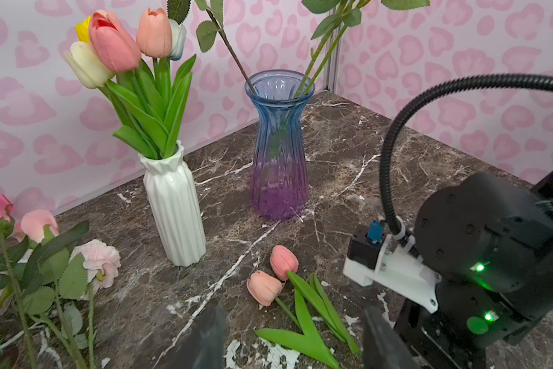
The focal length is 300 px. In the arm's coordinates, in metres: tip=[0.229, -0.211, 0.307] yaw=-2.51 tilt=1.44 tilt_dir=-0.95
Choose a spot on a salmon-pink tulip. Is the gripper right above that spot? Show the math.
Salmon-pink tulip: at (153, 32)
Spot straight below the gripper: below the picture
Offset right in the picture ≈ -0.132 m
Offset up in the picture ≈ 0.251 m
Picture right, in the arm's axes = (cos(yaw), sin(yaw)) = (cos(-2.51), sin(-2.51)) = (-0.807, -0.590)
Picture up, in the arm's axes = (-sin(yaw), cos(yaw)) = (0.590, -0.807)
Move = offset right · picture right + offset up · picture up = -0.132 · (-0.807, -0.590) + 0.251 · (0.590, -0.807) = (0.255, -0.125) m
New position = tip + move = (0.229, -0.211) + (0.255, -0.125) = (0.484, -0.336) m
Length of the move = √(0.255² + (-0.125)²) = 0.284 m
Lined up (within 0.02 m)? 0.284 ≥ 0.02, so no
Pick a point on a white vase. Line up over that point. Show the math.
White vase: at (168, 180)
Spot straight below the gripper: below the picture
Offset right in the picture ≈ -0.146 m
Offset up in the picture ≈ 0.236 m
Picture right, in the arm's axes = (cos(yaw), sin(yaw)) = (cos(-2.51), sin(-2.51)) = (-0.807, -0.590)
Picture up, in the arm's axes = (-sin(yaw), cos(yaw)) = (0.590, -0.807)
Move = offset right · picture right + offset up · picture up = -0.146 · (-0.807, -0.590) + 0.236 · (0.590, -0.807) = (0.257, -0.104) m
New position = tip + move = (0.229, -0.211) + (0.257, -0.104) = (0.486, -0.315) m
Length of the move = √(0.257² + (-0.104)²) = 0.277 m
Lined up before moving (within 0.02 m)? 0.277 ≥ 0.02, so no
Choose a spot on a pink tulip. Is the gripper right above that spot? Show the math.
Pink tulip: at (114, 45)
Spot straight below the gripper: below the picture
Offset right in the picture ≈ -0.145 m
Offset up in the picture ≈ 0.201 m
Picture right, in the arm's axes = (cos(yaw), sin(yaw)) = (cos(-2.51), sin(-2.51)) = (-0.807, -0.590)
Picture up, in the arm's axes = (-sin(yaw), cos(yaw)) = (0.590, -0.807)
Move = offset right · picture right + offset up · picture up = -0.145 · (-0.807, -0.590) + 0.201 · (0.590, -0.807) = (0.236, -0.077) m
New position = tip + move = (0.229, -0.211) + (0.236, -0.077) = (0.465, -0.288) m
Length of the move = √(0.236² + (-0.077)²) = 0.248 m
Lined up (within 0.02 m)? 0.248 ≥ 0.02, so no
